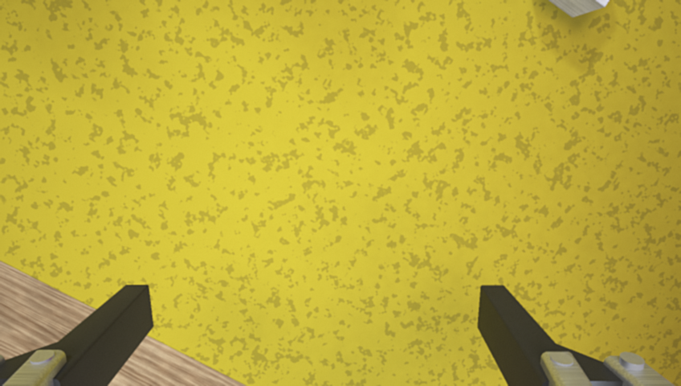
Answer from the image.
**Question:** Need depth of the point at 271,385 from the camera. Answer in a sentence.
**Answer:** Measured from the camera, the point at 271,385 is 27.3 cm away.

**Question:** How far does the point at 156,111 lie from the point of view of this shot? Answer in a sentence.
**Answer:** The camera sees the point at 156,111 at a depth of 23.7 cm.

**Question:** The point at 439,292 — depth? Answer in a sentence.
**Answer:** The camera depth at the point at 439,292 is 26.3 cm.

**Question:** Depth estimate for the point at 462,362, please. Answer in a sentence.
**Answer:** The camera depth at the point at 462,362 is 27.3 cm.

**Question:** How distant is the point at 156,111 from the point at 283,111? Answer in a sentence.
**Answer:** distance from the point at 283,111 to the point at 156,111 is roughly 6.7 cm

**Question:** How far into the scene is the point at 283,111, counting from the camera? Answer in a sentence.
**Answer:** From where the picture was taken, the point at 283,111 is about 23.9 cm away.

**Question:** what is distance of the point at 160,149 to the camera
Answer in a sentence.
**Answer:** In camera coordinates, the point at 160,149 has a depth of 24.1 cm.

